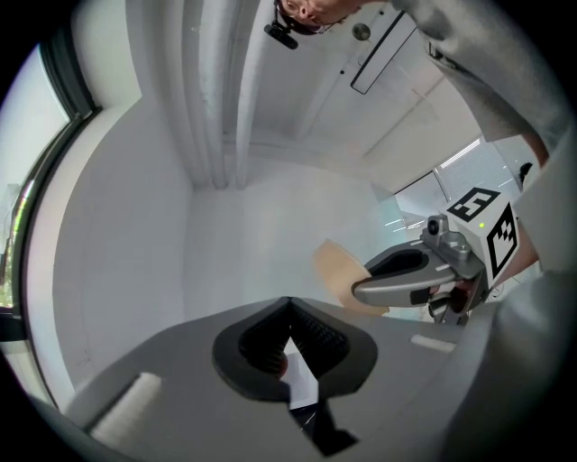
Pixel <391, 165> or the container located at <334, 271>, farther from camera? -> pixel <391, 165>
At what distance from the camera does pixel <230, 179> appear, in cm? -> 136.3 centimetres
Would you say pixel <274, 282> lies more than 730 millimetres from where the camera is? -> yep
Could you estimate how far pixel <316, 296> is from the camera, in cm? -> 120.7 centimetres
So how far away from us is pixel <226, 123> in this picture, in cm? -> 176.5 centimetres
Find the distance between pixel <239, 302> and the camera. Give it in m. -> 1.013 metres
